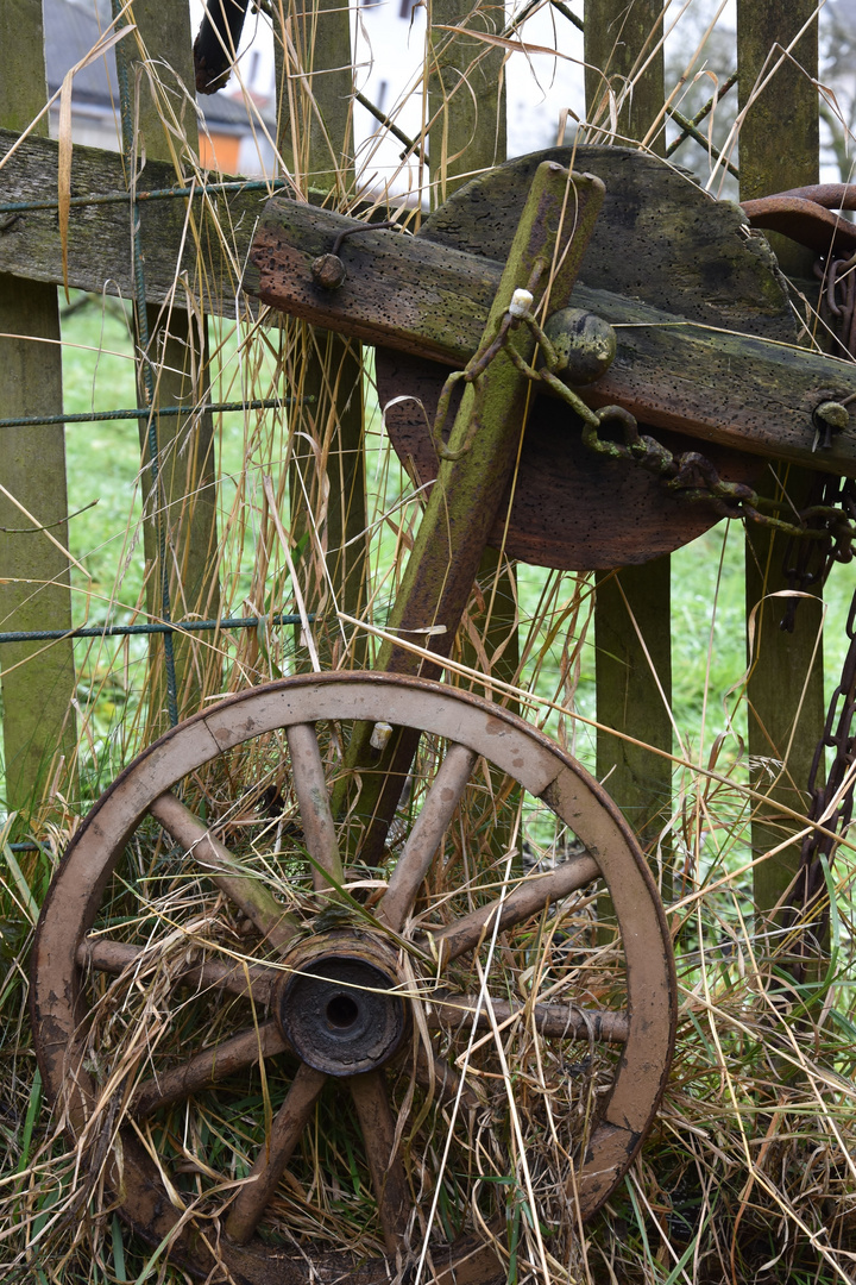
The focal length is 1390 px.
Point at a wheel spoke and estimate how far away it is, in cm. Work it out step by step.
Position in the image: (188, 976)
Edge pixels: (77, 950), (272, 985)
Apparent size = √((272 − 77)² + (985 − 950)²) = 198 px
Physical size ≈ 20.9 cm
Depth = focal length × physical size / apparent size = 1390 × 20.9 / 198 = 146.7 cm
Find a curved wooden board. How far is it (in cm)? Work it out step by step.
Position in the image: (630, 263)
Edge pixels: (537, 564), (658, 160)
Apparent size = √((658 − 537)² + (564 − 160)²) = 422 px
Physical size ≈ 46.5 cm
Depth = focal length × physical size / apparent size = 1390 × 46.5 / 422 = 153.2 cm
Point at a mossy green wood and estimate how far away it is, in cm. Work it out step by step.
Position in the image: (467, 486)
Edge pixels: (365, 856), (565, 173)
Apparent size = √((565 − 365)² + (856 − 173)²) = 712 px
Physical size ≈ 76.1 cm
Depth = focal length × physical size / apparent size = 1390 × 76.1 / 712 = 148.6 cm
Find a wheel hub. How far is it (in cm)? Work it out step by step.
Position in the image: (341, 1002)
Edge pixels: (333, 933), (352, 1074)
Apparent size = √((352 − 333)² + (1074 − 933)²) = 142 px
Physical size ≈ 14.4 cm
Depth = focal length × physical size / apparent size = 1390 × 14.4 / 142 = 141.0 cm
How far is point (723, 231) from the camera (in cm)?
151.0
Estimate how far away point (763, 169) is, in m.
1.729
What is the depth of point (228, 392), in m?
1.708
